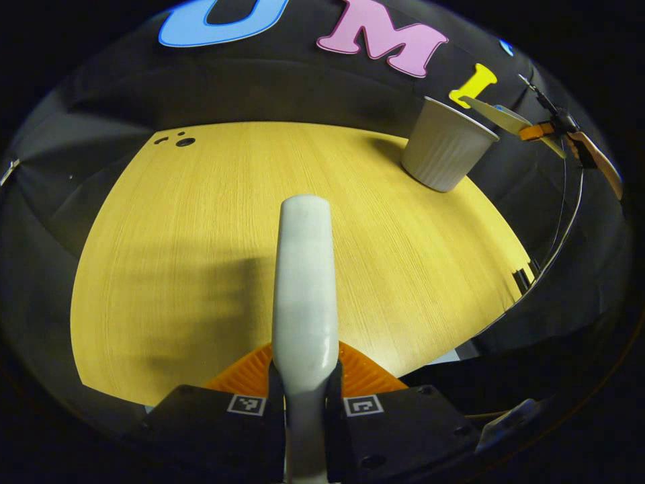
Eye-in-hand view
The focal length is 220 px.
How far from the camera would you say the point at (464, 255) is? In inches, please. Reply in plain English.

Around 14.3 inches.

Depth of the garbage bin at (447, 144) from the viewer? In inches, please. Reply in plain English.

It's 15.1 inches away.

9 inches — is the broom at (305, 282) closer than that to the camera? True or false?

True

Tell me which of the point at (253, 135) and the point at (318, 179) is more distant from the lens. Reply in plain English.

It's the point at (253, 135).

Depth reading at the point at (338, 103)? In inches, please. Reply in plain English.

About 19.9 inches from the camera.

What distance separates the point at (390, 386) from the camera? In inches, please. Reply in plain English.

Roughly 3.0 inches from the viewpoint.

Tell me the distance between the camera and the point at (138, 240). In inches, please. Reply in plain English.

It's about 8.9 inches away.

